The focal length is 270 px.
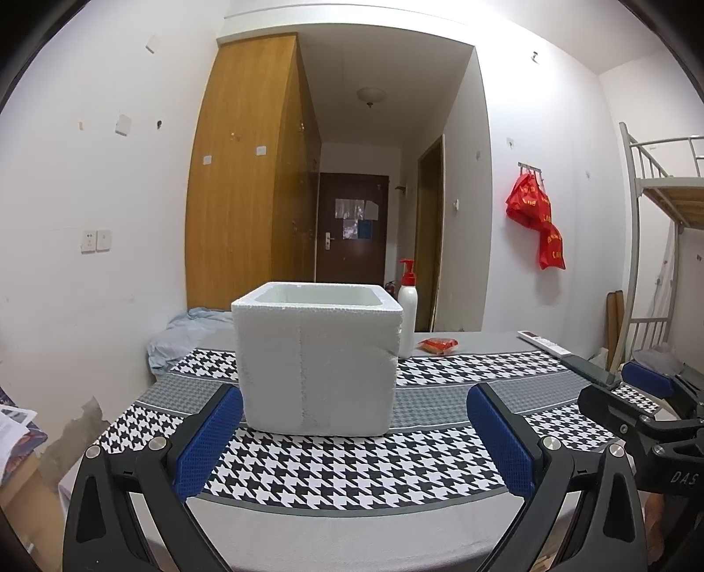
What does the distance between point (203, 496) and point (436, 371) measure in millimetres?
435

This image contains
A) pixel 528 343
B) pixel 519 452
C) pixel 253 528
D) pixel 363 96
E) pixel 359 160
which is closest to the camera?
pixel 519 452

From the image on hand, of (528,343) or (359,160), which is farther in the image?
(359,160)

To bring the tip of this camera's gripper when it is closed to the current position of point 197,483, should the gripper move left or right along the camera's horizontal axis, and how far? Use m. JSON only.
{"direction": "left", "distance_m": 0.050}

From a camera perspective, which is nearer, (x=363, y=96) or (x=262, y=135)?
(x=262, y=135)

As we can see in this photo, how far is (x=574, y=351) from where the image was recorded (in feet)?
5.278

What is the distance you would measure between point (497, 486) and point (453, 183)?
217.5 cm

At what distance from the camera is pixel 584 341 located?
1.602m

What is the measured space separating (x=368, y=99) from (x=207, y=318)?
2569 millimetres

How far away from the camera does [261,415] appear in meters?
0.288

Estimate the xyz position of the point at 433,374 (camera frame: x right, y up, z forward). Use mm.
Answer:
(147, -126, 476)

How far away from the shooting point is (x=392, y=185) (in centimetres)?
381.0

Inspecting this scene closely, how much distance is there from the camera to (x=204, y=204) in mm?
1391

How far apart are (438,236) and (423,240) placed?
0.460 m

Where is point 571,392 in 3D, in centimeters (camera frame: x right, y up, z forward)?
(40.7, -16.2, 36.7)

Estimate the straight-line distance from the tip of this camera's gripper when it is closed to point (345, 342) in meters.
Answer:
0.143

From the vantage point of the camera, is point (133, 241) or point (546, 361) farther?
point (133, 241)

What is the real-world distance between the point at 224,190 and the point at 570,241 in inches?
91.35

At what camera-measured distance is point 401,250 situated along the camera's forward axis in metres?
3.689

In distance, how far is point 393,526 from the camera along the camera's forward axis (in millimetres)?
177

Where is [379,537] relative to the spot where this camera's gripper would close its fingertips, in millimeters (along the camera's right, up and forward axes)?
(22, -159, 34)

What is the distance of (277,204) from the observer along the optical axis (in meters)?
1.516

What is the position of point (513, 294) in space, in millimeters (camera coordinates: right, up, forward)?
(996, 74, 1483)

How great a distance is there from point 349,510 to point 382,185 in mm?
4158

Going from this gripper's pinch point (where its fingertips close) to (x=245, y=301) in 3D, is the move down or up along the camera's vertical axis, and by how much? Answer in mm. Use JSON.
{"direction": "up", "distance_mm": 40}

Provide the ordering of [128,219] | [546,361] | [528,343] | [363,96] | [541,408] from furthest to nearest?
[363,96] → [128,219] → [528,343] → [546,361] → [541,408]

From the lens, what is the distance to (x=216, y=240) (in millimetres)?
1449
